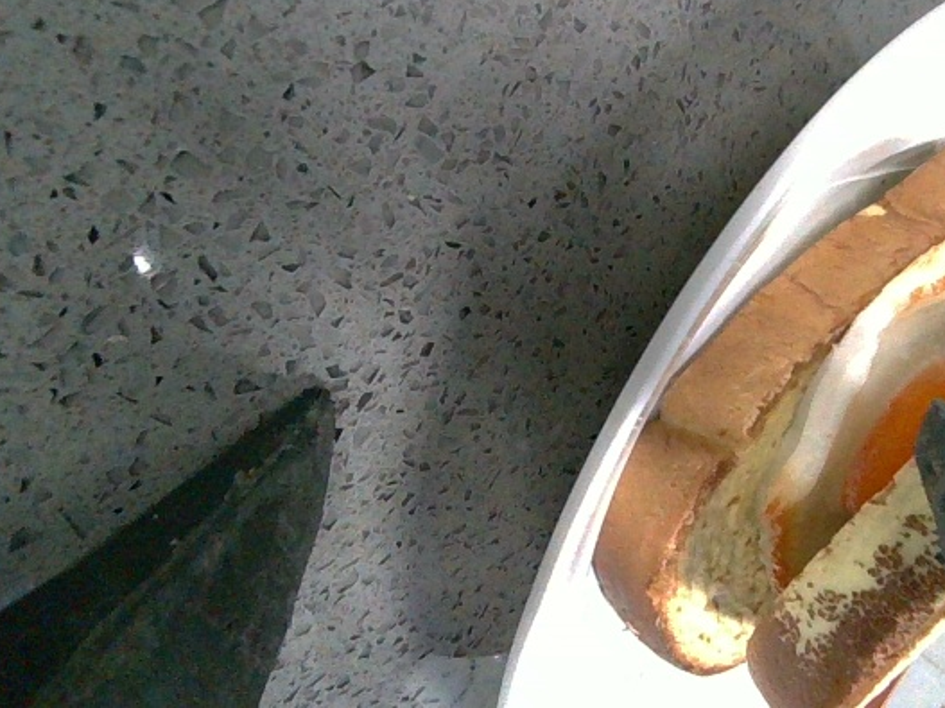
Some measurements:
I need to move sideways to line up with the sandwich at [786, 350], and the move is 3.4 centimeters to the right.
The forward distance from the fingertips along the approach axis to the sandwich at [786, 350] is 3.3 centimeters.
